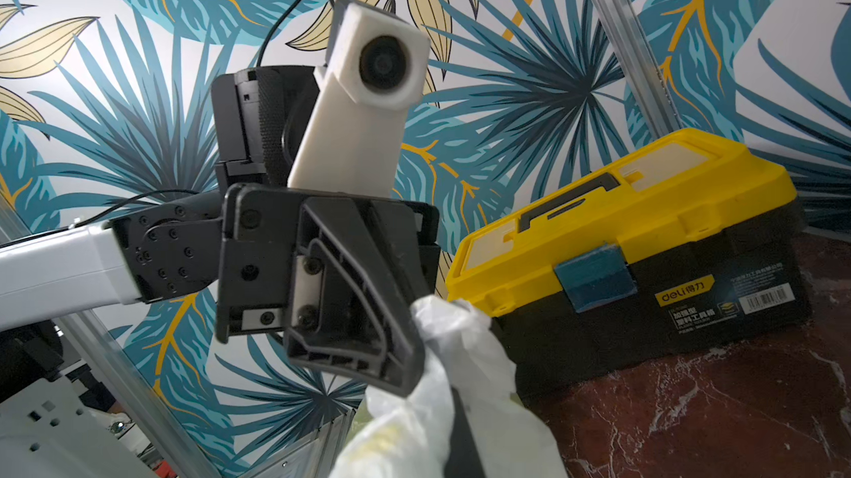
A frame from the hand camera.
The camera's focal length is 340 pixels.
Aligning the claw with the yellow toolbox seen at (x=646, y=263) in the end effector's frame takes 207 mm right and 109 mm down.
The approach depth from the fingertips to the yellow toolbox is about 222 mm.
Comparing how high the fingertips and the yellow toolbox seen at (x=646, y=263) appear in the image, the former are lower.
